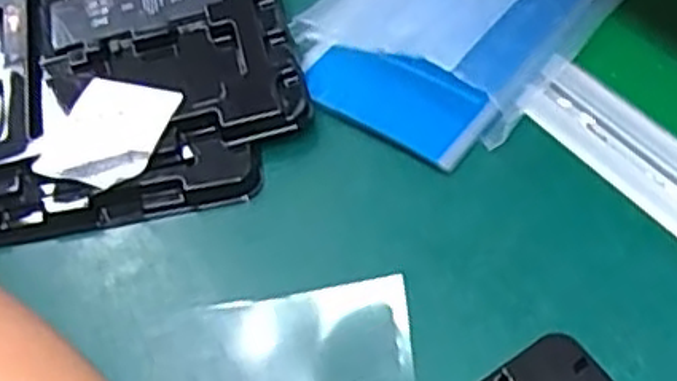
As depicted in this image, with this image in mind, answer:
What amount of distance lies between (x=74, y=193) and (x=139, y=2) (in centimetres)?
12.0

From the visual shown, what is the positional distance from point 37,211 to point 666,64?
30.9 cm

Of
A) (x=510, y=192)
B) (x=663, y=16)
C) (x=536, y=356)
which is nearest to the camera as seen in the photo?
(x=536, y=356)

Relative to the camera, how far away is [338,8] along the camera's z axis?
470mm

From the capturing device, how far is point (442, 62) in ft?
1.290

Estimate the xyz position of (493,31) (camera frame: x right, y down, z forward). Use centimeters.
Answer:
(7.0, -7.2, 39.7)

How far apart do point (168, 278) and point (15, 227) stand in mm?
80

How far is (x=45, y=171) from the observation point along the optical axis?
416mm

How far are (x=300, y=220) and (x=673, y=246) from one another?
6.29 inches

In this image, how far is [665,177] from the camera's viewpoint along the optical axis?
15.88 inches

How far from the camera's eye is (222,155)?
427mm

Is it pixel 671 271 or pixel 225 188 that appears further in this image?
pixel 225 188

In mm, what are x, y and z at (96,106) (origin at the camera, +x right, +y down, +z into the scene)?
(-117, -41, 432)

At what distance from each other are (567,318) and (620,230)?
4.9 centimetres

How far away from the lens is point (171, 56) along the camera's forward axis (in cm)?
46.8

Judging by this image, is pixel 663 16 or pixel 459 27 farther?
pixel 663 16

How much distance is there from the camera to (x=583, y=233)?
38.1 centimetres

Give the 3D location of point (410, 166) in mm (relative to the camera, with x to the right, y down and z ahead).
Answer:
(33, -11, 410)

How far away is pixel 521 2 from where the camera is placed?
408 millimetres

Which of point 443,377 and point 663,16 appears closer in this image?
point 443,377

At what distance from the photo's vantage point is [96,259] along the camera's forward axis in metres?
0.407

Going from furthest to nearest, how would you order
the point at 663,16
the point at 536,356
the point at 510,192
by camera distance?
the point at 663,16 → the point at 510,192 → the point at 536,356

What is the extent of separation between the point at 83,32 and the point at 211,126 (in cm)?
10.5
